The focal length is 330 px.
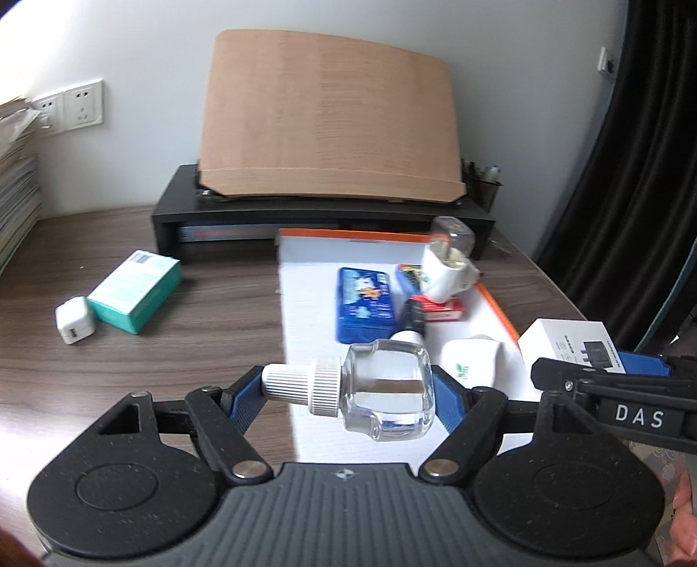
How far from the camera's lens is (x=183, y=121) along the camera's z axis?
44.5 cm

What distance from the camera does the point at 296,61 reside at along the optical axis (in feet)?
1.248

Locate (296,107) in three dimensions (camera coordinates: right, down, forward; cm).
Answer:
(-6.9, -26.2, 39.2)

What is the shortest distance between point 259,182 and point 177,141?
0.242 metres

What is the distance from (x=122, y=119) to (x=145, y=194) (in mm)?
154

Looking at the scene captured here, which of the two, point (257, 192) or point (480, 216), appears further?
point (480, 216)

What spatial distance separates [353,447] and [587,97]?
973 mm

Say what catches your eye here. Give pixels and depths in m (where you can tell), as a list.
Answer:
- white tray (304, 305): 0.365 m
- clear glass bottle (386, 392)

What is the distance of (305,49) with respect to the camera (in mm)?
380

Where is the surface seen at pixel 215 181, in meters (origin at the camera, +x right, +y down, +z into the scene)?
(-0.162, -0.142, 0.361)

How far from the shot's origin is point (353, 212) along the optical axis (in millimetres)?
403

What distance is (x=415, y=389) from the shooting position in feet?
0.413

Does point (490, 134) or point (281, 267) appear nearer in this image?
point (281, 267)

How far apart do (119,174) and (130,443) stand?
1.971 ft

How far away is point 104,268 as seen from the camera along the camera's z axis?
0.357 m

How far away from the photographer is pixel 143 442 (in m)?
0.062

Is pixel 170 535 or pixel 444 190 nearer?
pixel 170 535

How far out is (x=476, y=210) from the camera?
48.8 cm
